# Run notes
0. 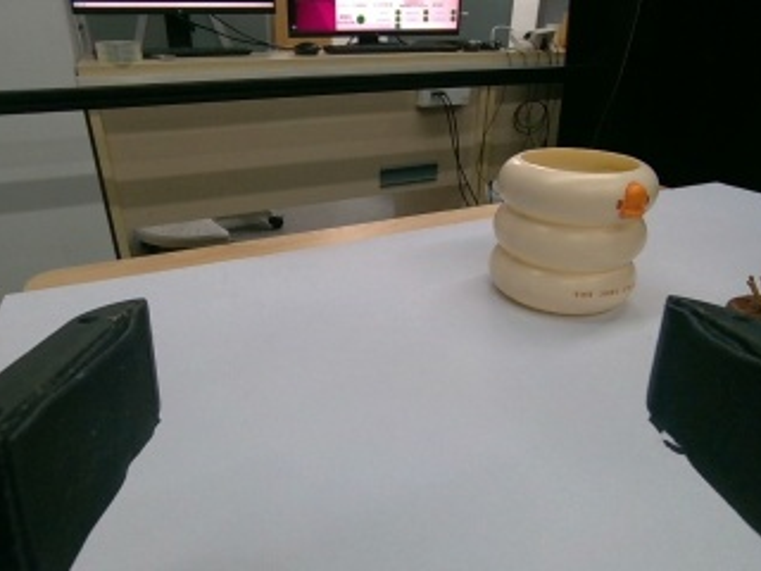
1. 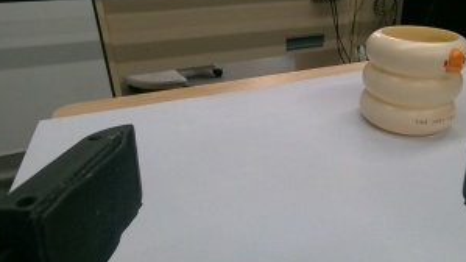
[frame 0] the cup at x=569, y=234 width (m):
0.100
